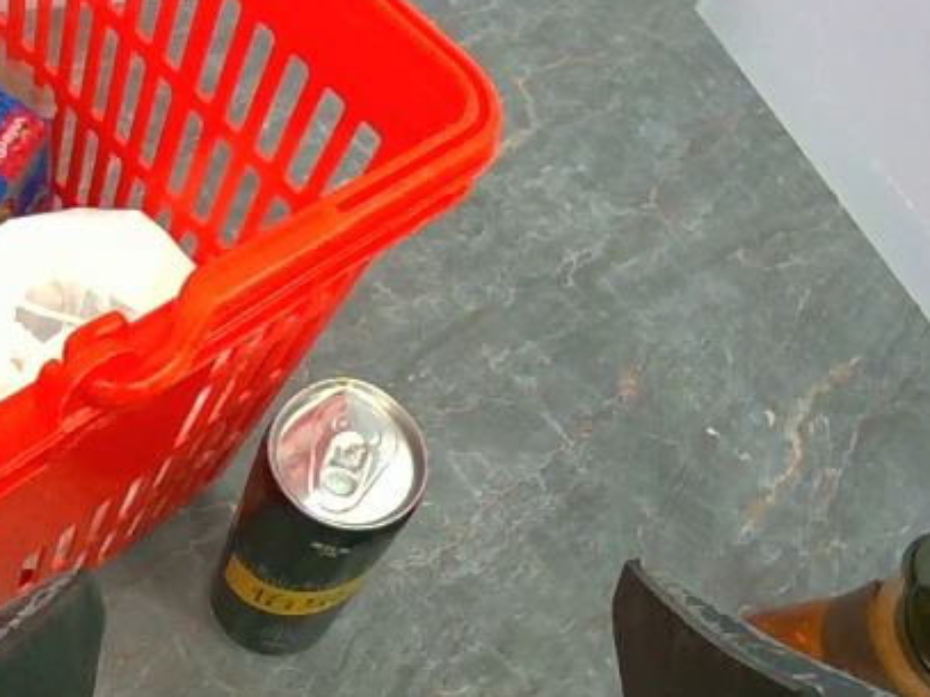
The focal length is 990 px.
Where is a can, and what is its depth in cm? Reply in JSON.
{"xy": [337, 478], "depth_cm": 31.8}
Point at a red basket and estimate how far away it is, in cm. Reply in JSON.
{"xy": [302, 158], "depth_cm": 33.5}
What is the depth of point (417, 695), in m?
0.449
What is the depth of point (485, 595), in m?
0.482
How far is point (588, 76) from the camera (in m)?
0.691
